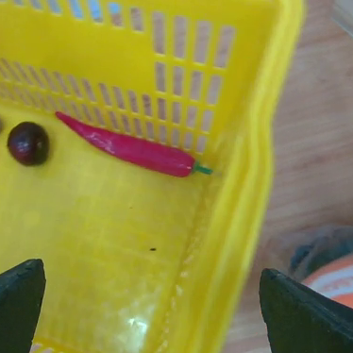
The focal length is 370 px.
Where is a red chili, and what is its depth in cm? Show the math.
Position in the image: (127, 149)
Opposite edges: (75, 131), (197, 169)
Span in the image = √((197 - 75)² + (169 - 131)²) = 128 px
Physical span ≈ 14.3 cm
Depth = focal length × physical span / span in the image = 370 × 14.3 / 128 = 41.3 cm
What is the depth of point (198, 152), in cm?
40.4
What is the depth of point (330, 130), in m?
0.414
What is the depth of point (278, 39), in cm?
18.6
